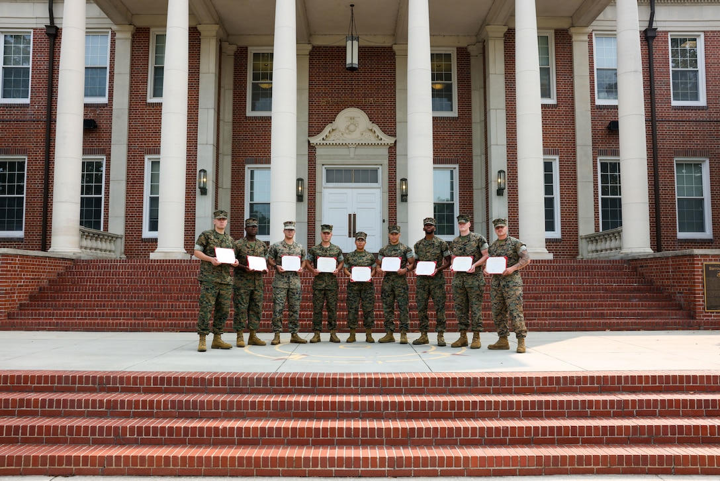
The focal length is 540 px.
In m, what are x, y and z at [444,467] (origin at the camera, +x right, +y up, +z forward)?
(0.76, -2.04, 4.82)

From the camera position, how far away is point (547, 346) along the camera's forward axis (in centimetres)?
852

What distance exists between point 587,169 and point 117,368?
16593 mm

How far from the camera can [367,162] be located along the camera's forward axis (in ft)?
62.6

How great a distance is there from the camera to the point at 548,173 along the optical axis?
1864 cm

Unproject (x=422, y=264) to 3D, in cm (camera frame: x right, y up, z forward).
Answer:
(103, -40, 883)

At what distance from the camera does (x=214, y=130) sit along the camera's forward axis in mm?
18328

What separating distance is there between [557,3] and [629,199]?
743cm

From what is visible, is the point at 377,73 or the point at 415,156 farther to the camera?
the point at 377,73

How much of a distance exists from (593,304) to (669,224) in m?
9.02

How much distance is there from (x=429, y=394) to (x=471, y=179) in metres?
14.2

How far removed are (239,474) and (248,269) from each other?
4218 millimetres

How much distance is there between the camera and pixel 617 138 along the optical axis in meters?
18.7

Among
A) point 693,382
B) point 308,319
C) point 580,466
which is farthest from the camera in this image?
point 308,319

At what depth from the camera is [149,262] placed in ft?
44.0

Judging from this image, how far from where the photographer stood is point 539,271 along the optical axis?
12820 millimetres

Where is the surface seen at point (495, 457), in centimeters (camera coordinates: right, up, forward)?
(123, -197, 486)

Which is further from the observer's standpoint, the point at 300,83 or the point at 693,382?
the point at 300,83

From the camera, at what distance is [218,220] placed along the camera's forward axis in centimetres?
839

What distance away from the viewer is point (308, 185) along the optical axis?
19.1m

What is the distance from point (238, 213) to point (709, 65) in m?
17.5

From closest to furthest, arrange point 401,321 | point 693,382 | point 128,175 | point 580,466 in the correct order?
point 580,466
point 693,382
point 401,321
point 128,175
